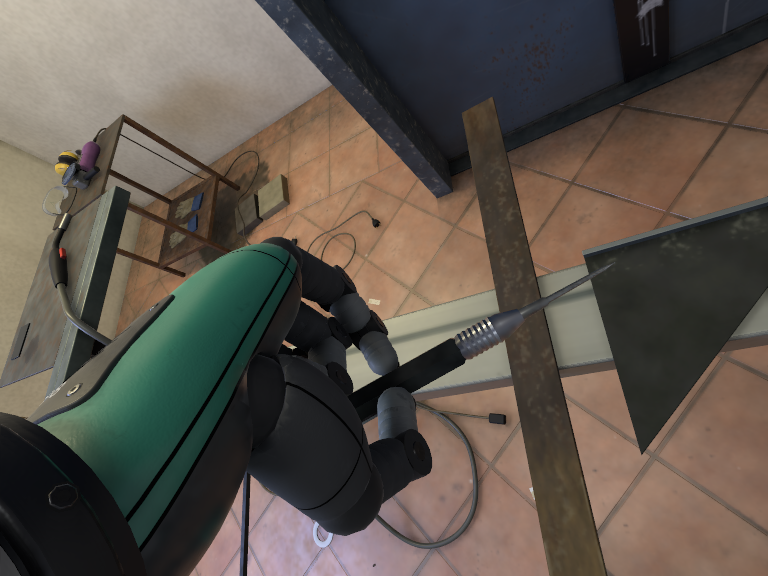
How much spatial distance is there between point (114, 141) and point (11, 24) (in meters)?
0.77

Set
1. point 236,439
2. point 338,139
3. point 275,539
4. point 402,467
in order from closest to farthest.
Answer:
point 236,439, point 402,467, point 275,539, point 338,139

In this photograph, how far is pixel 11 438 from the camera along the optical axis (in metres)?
0.06

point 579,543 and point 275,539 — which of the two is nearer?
point 579,543

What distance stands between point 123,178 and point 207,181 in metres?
0.48

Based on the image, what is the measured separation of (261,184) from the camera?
2.49 m

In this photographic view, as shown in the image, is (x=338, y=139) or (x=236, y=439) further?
(x=338, y=139)

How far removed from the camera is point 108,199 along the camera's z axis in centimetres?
105.6

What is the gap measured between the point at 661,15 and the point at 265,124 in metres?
2.17

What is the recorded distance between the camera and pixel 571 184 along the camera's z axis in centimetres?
140.0

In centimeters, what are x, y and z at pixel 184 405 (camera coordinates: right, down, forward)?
(-3.7, 2.2, 7.6)

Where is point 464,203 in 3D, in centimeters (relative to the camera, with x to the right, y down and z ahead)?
(31.7, -33.3, 161.8)

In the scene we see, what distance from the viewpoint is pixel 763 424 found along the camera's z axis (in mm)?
952

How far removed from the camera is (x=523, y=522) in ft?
3.79

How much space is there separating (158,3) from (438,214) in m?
1.69

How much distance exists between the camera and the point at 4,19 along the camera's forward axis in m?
1.98

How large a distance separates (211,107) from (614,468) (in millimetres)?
2700

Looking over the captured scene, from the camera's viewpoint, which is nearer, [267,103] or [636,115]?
[636,115]

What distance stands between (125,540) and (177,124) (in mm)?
3052

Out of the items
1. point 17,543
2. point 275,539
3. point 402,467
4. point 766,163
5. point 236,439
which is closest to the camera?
point 17,543

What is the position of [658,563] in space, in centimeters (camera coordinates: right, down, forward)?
(65.1, 65.4, 97.5)

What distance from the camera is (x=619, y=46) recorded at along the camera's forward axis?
126.2 cm

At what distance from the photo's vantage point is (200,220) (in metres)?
2.40
